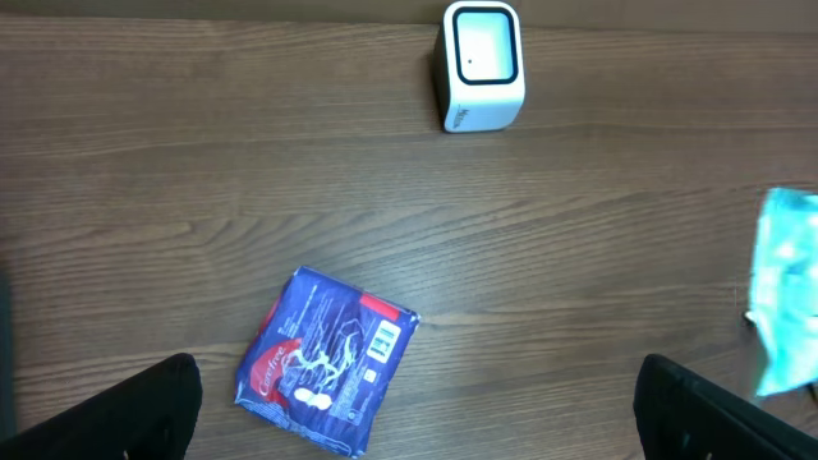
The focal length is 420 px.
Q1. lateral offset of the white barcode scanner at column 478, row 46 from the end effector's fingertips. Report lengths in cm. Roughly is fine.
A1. Maybe 7 centimetres to the right.

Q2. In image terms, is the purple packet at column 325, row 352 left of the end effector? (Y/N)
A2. Y

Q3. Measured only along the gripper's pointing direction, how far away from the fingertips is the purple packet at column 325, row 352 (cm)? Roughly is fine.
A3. About 19 centimetres, forward only.

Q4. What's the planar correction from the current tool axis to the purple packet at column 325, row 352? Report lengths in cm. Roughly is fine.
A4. It's 7 centimetres to the left and 17 centimetres down in the gripper's frame.

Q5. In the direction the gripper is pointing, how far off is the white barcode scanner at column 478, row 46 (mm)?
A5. I'd say 421 millimetres.

